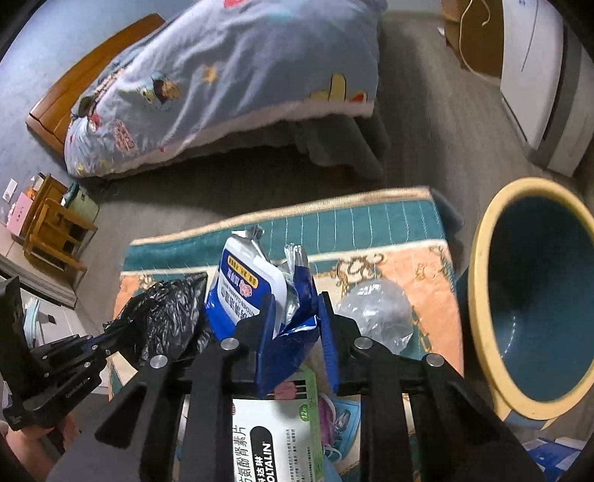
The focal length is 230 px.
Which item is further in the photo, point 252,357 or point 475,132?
point 475,132

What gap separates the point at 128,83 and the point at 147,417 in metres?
0.76

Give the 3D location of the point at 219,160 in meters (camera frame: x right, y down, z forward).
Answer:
(-0.288, -0.298, 0.797)

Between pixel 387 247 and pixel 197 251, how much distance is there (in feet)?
0.79

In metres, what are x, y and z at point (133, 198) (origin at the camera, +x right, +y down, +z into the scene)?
(-0.825, -0.217, 0.956)

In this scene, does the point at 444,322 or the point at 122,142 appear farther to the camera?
the point at 122,142

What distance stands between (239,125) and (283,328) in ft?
1.24

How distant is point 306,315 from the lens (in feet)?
0.38

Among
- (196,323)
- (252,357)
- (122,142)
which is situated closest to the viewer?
(252,357)

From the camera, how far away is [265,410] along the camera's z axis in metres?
0.14

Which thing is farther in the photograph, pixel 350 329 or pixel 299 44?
pixel 299 44

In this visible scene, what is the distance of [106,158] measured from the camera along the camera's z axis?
2.448 ft

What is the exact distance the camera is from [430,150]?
0.53 metres

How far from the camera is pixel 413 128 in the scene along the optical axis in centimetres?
58.7

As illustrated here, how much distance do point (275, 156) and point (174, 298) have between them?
58.8 centimetres

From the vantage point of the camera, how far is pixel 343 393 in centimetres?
6.2

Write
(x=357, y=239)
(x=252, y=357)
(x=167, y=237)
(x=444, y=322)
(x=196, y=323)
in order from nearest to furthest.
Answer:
(x=252, y=357)
(x=444, y=322)
(x=196, y=323)
(x=357, y=239)
(x=167, y=237)

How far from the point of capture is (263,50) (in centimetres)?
23.3

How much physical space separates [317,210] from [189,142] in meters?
0.39

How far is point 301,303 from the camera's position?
0.11 m

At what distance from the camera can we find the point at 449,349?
6.19 inches

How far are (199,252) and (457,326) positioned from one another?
1.034 ft

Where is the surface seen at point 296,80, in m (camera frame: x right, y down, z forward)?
(-0.001, -0.207, 0.249)
